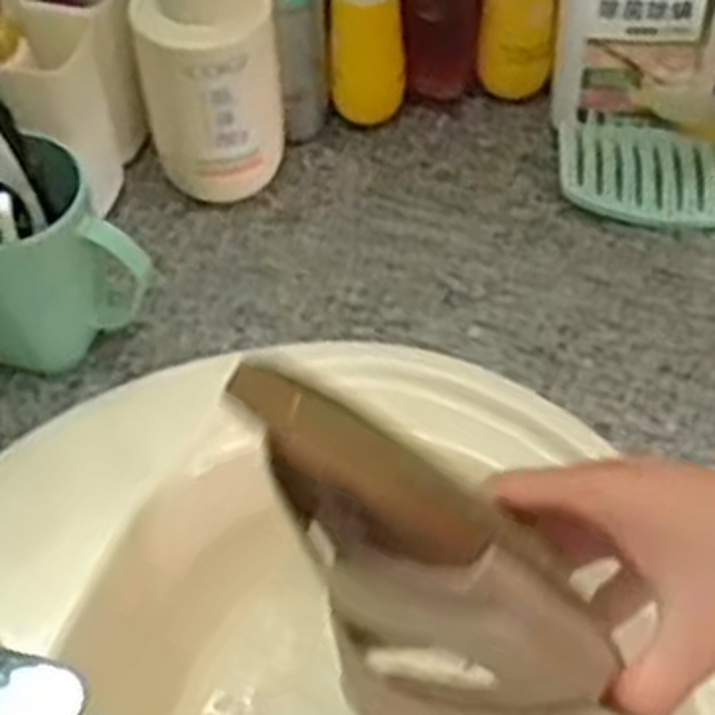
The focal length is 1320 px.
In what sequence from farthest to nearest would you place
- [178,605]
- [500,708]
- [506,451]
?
[178,605] > [506,451] > [500,708]

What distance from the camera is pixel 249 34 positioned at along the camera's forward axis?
0.718m

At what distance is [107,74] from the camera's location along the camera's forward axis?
29.49 inches

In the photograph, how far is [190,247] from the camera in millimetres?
777

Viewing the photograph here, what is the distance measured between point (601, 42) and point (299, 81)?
0.582 feet

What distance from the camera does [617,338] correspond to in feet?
2.390

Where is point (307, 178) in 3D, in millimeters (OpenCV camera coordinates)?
(-31, -109, 807)

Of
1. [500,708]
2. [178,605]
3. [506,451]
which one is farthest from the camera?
[178,605]

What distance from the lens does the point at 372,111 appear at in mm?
815

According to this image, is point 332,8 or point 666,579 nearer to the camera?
point 666,579

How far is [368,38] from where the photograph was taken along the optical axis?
2.543 feet

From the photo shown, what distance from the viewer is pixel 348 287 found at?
0.752m

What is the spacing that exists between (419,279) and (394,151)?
4.22 inches

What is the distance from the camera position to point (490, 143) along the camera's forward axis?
2.694 ft

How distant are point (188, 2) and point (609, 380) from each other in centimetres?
30.0

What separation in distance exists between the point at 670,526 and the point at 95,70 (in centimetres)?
44.9

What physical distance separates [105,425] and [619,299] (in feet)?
0.958

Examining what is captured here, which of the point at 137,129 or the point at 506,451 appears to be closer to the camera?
the point at 506,451

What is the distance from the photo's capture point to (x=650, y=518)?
0.448 metres

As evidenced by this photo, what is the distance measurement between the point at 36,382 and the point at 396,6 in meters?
0.295

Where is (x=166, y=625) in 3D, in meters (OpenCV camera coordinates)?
(-0.108, 0.152, 0.751)

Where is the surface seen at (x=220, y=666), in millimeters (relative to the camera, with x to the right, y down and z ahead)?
(-75, 169, 721)

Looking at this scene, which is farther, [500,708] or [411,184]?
[411,184]
